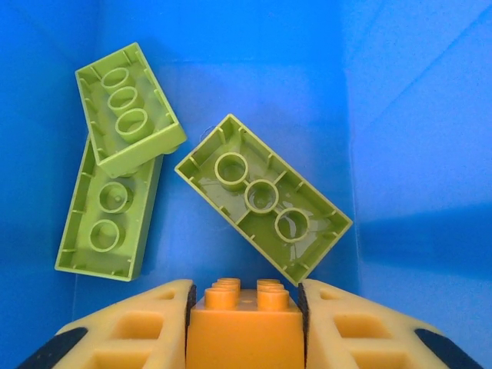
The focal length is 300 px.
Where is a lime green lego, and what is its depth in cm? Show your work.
Position in the image: (290, 223)
Edge pixels: (204, 139), (324, 255)
Apparent size = √((324 − 204)² + (255 − 139)²) = 167 px
Physical size ≈ 6.4 cm
Distance from the camera = focal length × physical size / apparent size = 300 × 6.4 / 167 = 11.5 cm
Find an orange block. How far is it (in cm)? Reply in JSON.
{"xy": [250, 328], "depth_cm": 7.0}
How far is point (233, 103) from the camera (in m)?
0.146
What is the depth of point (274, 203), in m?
0.116
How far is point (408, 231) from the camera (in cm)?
10.1
